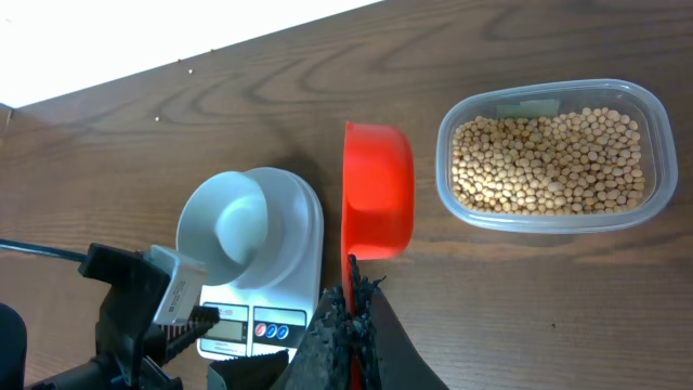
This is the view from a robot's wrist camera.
Say the depth of pixel 462,343. No need to be exact. Say it as you would aloud.

thirty-two centimetres

How far does pixel 263,258 lie from the point of view of this shot? No need to be exact. Say it as you would aloud.

thirty-four centimetres

When you look at this picture and think about how far things are from the camera, which would you say is nearer, pixel 662,70 or pixel 283,48?

pixel 662,70

What's the straight distance from pixel 263,258 over to pixel 662,70? No need to be exact. Say it as you would aloud.

forty-one centimetres

I need the actual distance from pixel 462,343 to pixel 283,48, not the on-screen one. No need to be exact. Say it as you would aloud.

forty-five centimetres

So how far is pixel 51,325 from pixel 515,104? No need to be exact. Say it as you would aloud.

seventy-one centimetres

